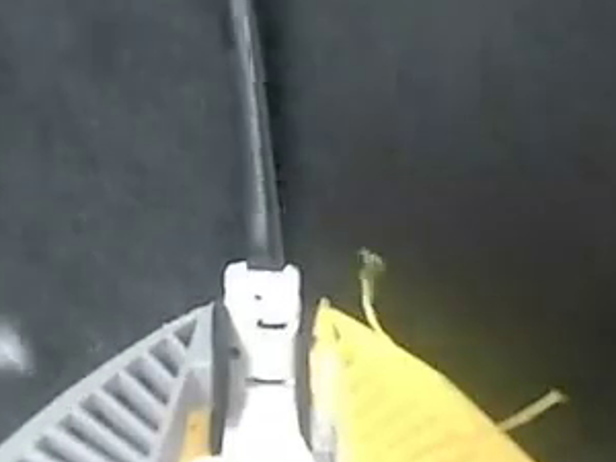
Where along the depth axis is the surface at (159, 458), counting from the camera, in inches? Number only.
3.9
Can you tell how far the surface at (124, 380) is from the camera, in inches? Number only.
4.3
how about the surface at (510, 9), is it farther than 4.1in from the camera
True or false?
true
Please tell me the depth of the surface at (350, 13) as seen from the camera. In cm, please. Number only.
16.1
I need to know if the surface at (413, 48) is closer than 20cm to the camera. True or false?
true
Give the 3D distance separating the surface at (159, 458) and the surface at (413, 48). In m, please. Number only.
0.091
